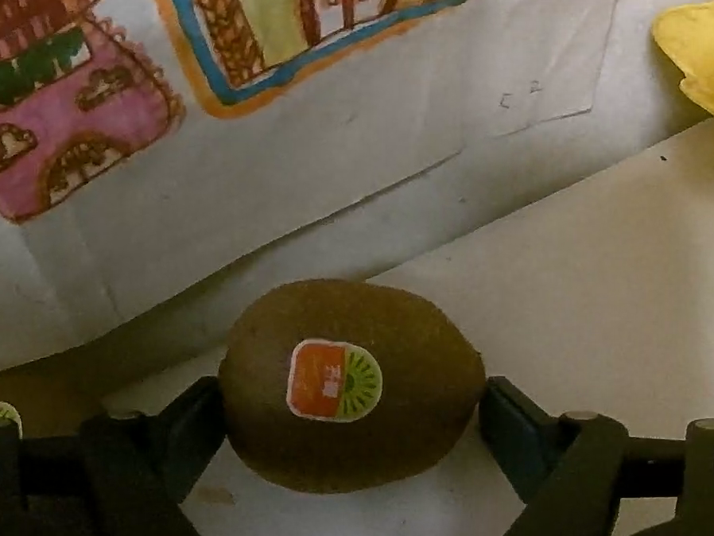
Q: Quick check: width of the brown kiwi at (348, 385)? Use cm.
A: 5.6
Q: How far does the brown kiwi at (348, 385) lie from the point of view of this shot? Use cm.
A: 11.9
